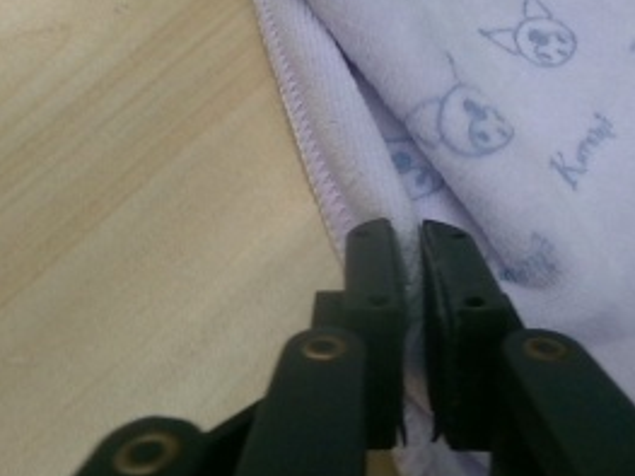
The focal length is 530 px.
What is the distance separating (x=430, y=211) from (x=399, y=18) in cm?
4.2

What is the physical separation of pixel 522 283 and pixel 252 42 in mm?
94

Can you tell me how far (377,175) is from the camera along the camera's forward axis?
0.327 ft

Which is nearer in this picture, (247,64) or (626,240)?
(626,240)

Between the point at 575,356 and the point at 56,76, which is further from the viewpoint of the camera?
the point at 56,76

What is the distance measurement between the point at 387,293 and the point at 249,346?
0.044 meters

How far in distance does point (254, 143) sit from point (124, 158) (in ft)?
0.100

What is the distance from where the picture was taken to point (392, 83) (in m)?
0.106

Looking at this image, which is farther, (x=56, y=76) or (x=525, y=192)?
(x=56, y=76)

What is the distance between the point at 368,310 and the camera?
7.4 centimetres

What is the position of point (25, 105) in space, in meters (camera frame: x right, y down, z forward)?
(-0.070, -0.032, 0.131)

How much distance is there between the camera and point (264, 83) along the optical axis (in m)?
0.136

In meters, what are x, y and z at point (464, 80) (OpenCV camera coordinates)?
(0.032, -0.034, 0.110)

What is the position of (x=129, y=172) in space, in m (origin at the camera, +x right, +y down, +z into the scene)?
(-0.043, -0.015, 0.125)

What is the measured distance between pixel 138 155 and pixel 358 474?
99mm

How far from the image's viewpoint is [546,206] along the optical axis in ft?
0.331

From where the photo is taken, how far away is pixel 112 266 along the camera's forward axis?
0.116 m

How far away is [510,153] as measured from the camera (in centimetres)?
10.3

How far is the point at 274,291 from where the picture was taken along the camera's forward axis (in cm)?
11.6

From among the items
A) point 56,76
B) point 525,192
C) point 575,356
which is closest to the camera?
point 575,356

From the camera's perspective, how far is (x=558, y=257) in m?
0.097

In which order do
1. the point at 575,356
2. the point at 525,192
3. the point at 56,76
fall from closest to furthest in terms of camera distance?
the point at 575,356 → the point at 525,192 → the point at 56,76
